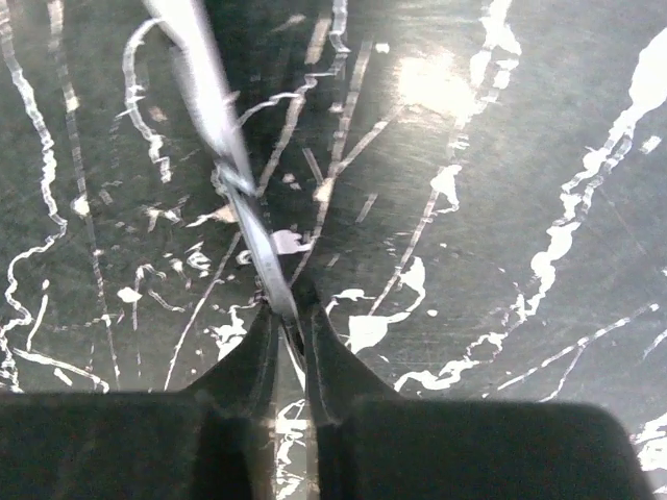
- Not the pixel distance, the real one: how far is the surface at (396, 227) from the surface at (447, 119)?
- Just about 33 millimetres.
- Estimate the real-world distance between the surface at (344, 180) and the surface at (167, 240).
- Looks like 53 millimetres.
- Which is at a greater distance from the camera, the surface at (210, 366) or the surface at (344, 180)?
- It would be the surface at (210, 366).
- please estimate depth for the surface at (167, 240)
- The camera is 126 millimetres from the surface at (167, 240).
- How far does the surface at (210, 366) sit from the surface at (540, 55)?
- That's roughly 144 millimetres.
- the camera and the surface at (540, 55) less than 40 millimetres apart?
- No.
